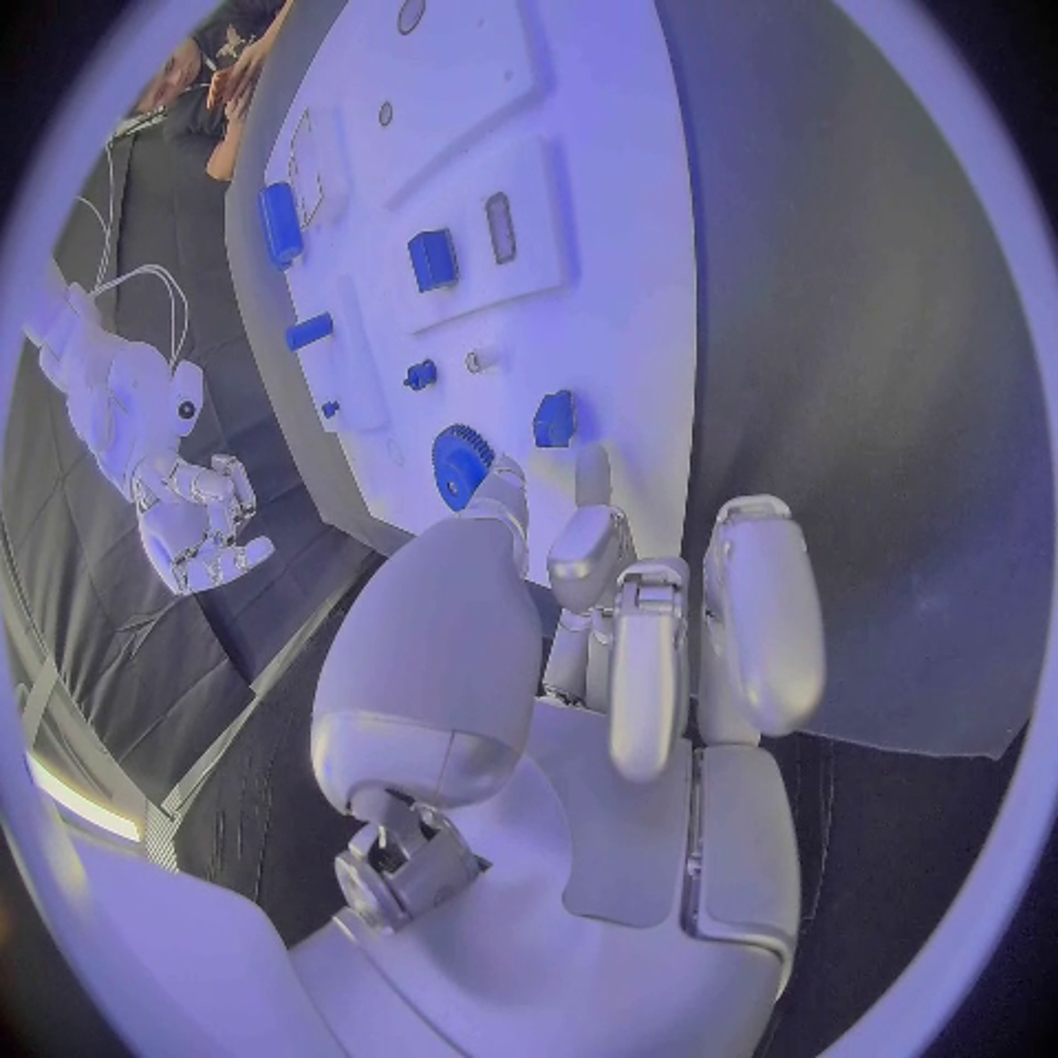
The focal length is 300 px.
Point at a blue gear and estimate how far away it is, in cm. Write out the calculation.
Position in the image: (459, 463)
Edges: (438, 489), (478, 433)
Size in pixels = √((478 − 438)² + (489 − 433)²) = 69 px
True size ≈ 4.8 cm
Distance from the camera = focal length × true size / size in pixels = 300 × 4.8 / 69 = 20.9 cm
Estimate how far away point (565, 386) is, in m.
0.138
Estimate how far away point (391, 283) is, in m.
0.155
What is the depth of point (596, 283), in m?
0.104
